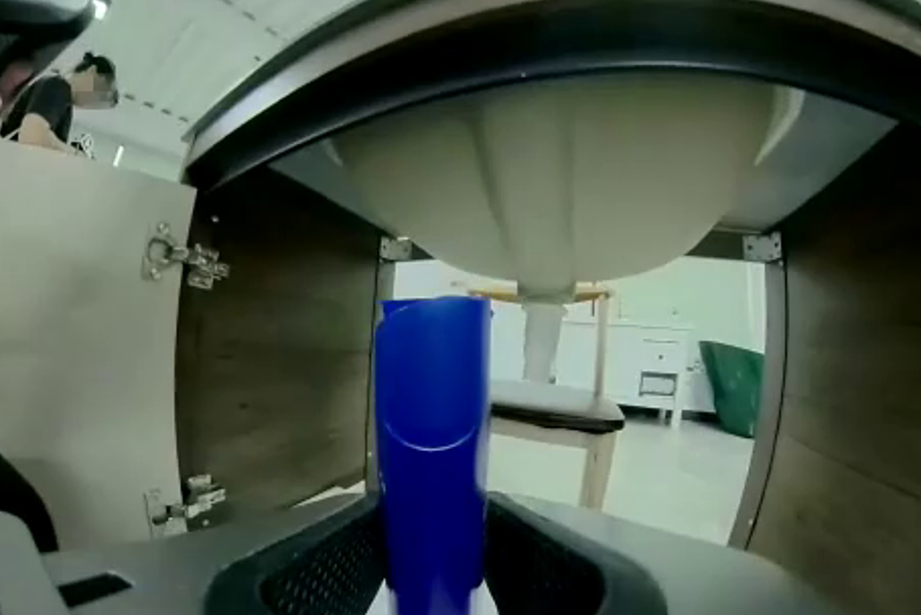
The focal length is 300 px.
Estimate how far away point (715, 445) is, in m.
1.471
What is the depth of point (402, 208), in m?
0.283
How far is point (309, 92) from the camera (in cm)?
16.6
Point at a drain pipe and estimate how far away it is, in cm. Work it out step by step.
Position in the image: (546, 333)
Edge pixels: (543, 301), (543, 380)
Span in the image = 380 - 301 = 79 px
Physical span ≈ 8.8 cm
Distance = focal length · physical span / span in the image = 300 · 8.8 / 79 = 33.4 cm
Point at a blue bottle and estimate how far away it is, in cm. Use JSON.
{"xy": [433, 486], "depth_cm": 8.4}
